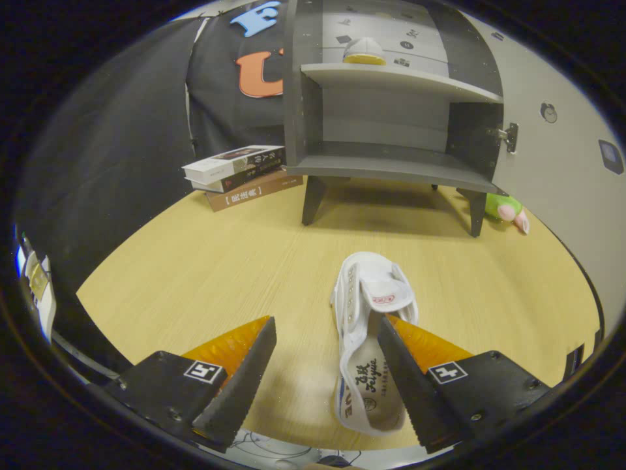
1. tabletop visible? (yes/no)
yes
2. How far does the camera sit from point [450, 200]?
49.6 cm or so.
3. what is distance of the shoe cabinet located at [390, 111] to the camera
Estimated at 44.1 cm.
